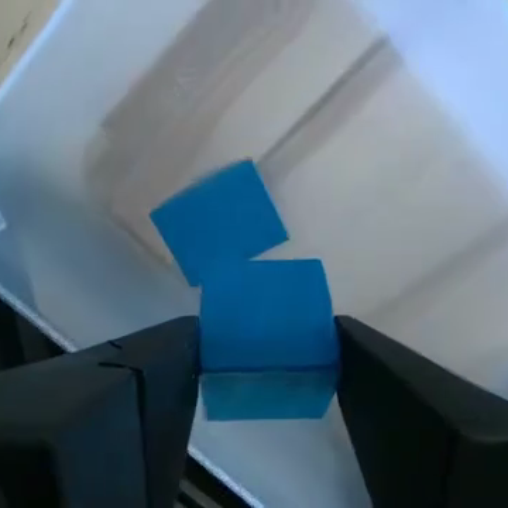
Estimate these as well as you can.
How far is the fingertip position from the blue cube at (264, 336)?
1.1 cm.
